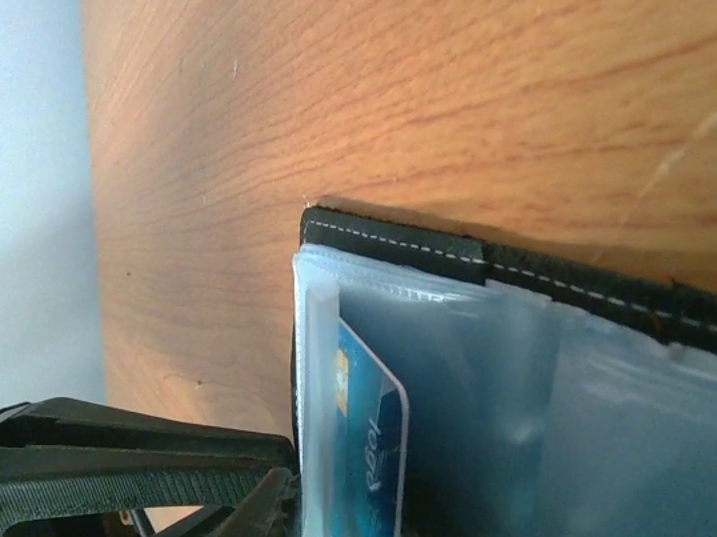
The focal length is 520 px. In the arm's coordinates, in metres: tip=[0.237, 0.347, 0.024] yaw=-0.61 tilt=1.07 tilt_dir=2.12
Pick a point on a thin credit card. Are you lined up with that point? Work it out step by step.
Thin credit card: at (371, 439)
Spot straight below the gripper: (362, 487)
Offset right in the image ≈ 0.001 m
Offset up in the image ≈ 0.009 m
Image right, in the arm's axes = (cos(yaw), sin(yaw)) = (cos(-0.61), sin(-0.61)) = (0.820, -0.573)
Image up, in the arm's axes = (-sin(yaw), cos(yaw)) = (0.573, 0.820)
Move = offset right * image right + offset up * image up = 0.001 * (0.820, -0.573) + 0.009 * (0.573, 0.820) = (0.006, 0.007) m
Target = tip + move = (0.237, 0.347) + (0.006, 0.007) = (0.243, 0.354) m
Length of the move = sqrt(0.006^2 + 0.007^2) = 0.009 m
Lined up (within 0.02 m)? 0.009 < 0.02, so yes
